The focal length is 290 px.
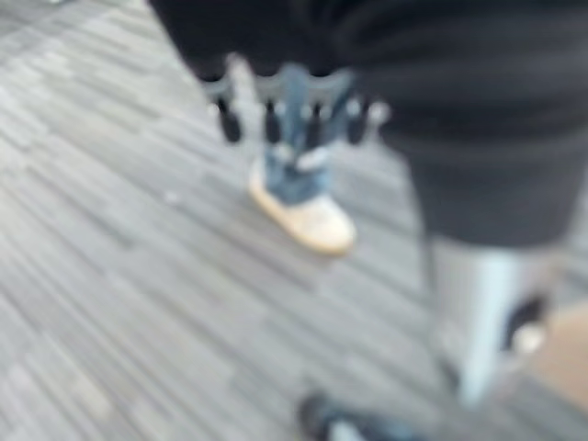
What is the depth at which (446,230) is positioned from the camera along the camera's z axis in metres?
0.093

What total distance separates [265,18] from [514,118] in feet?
0.257

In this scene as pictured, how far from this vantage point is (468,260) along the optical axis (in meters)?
0.094

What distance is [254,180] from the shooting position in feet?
2.120

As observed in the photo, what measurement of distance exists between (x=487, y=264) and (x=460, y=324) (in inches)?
1.14

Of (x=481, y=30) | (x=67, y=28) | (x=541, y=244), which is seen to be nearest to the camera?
(x=481, y=30)

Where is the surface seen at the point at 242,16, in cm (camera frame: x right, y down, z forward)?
(-1.6, -5.9, 7.7)

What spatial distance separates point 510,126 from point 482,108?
0.011m

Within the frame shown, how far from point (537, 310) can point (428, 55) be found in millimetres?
91

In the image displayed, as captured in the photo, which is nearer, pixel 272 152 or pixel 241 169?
pixel 272 152

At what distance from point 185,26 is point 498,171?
10.8cm

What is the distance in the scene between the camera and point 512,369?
114 mm

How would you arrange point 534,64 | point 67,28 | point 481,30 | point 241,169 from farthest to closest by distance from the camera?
1. point 67,28
2. point 241,169
3. point 534,64
4. point 481,30

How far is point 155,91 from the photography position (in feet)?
2.780

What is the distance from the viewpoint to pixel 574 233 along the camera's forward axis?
0.552m

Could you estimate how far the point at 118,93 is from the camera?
0.856 meters

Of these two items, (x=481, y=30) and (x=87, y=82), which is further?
(x=87, y=82)

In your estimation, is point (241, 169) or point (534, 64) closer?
point (534, 64)

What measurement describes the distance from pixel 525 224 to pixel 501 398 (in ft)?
1.432

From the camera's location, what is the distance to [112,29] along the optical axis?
3.396ft

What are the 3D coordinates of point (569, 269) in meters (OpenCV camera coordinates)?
(0.485, 0.058, 0.520)

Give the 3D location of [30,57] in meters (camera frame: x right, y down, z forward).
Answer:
(-0.940, -0.628, 0.986)

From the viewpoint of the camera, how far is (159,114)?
2.616 feet
